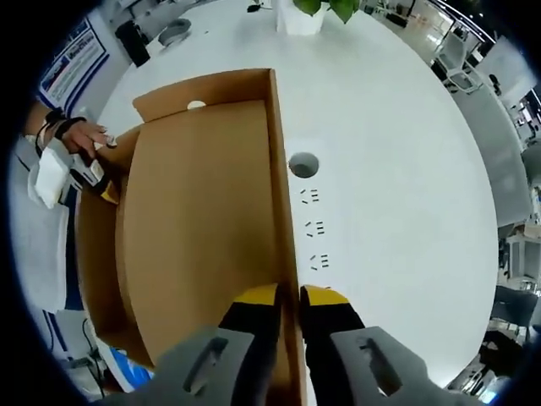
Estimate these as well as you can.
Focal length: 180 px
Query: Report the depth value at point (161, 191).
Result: I'd estimate 0.137 m.
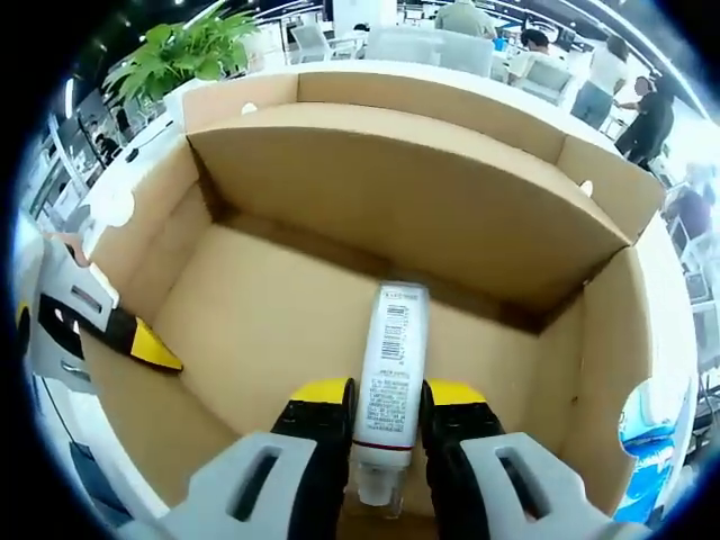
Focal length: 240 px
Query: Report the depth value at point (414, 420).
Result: I'd estimate 0.089 m.
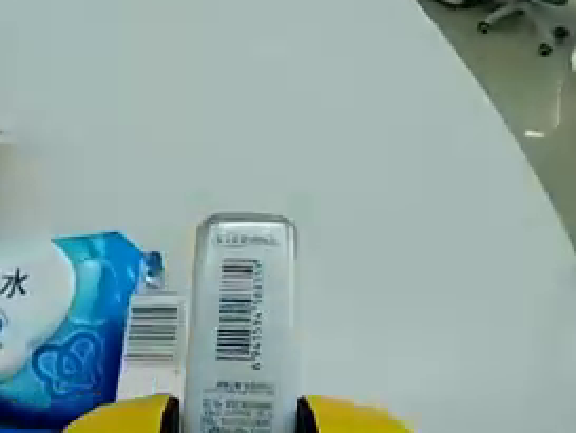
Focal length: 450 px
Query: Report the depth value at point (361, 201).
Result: I'd estimate 0.304 m.
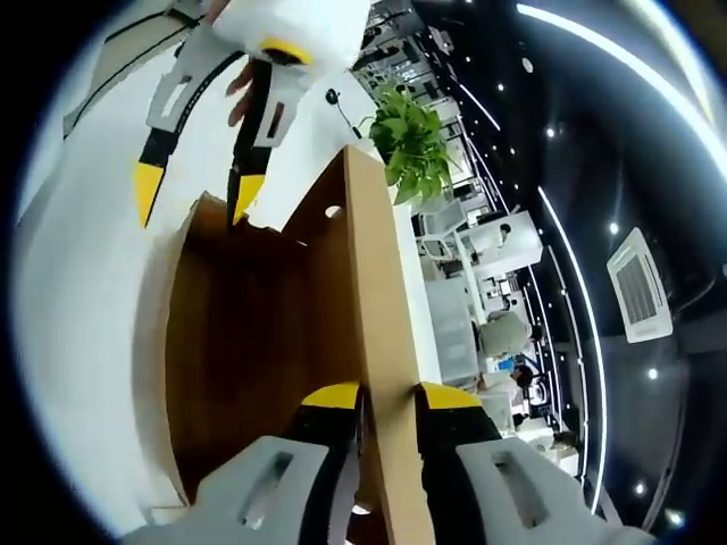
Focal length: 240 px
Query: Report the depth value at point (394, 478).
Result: I'd estimate 0.089 m.
